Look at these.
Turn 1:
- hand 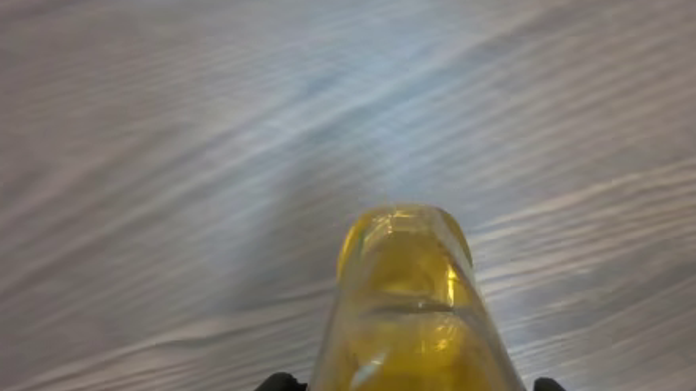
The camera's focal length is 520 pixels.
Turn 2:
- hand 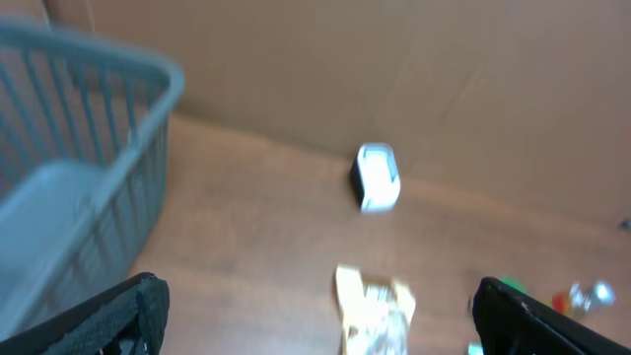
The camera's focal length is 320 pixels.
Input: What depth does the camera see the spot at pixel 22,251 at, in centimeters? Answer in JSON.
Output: {"estimate_cm": 49.6}
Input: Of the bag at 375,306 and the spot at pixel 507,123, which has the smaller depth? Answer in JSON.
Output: {"estimate": "bag at 375,306"}
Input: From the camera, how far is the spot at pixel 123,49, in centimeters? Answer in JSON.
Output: {"estimate_cm": 44.2}
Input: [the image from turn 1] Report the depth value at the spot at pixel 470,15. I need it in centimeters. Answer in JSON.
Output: {"estimate_cm": 32.7}
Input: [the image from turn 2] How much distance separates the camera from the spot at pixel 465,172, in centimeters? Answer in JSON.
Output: {"estimate_cm": 83.1}
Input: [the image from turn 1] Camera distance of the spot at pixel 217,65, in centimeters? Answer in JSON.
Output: {"estimate_cm": 32.9}
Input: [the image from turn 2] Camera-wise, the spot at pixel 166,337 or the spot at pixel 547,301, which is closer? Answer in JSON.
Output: {"estimate": "spot at pixel 166,337"}
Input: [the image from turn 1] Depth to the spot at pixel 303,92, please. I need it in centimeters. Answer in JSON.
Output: {"estimate_cm": 32.9}
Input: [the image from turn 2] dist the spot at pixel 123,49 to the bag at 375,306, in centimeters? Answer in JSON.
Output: {"estimate_cm": 55.7}
